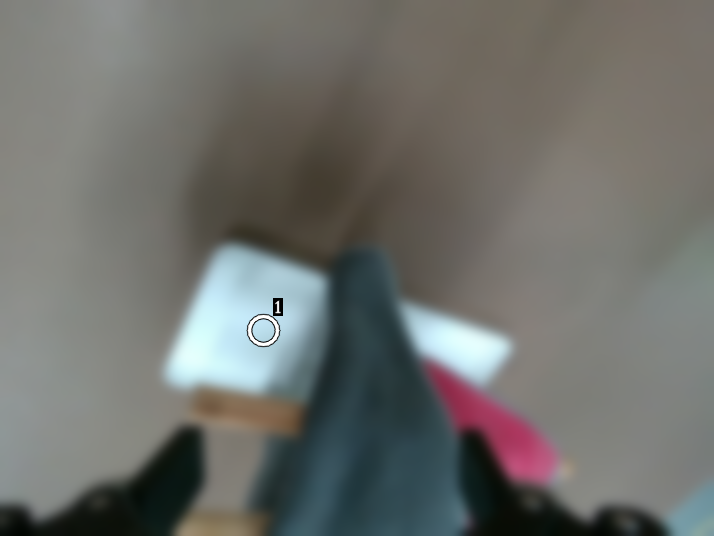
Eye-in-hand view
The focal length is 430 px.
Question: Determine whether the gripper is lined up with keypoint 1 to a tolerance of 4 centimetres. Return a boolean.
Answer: false

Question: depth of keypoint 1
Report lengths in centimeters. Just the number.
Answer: 28.5

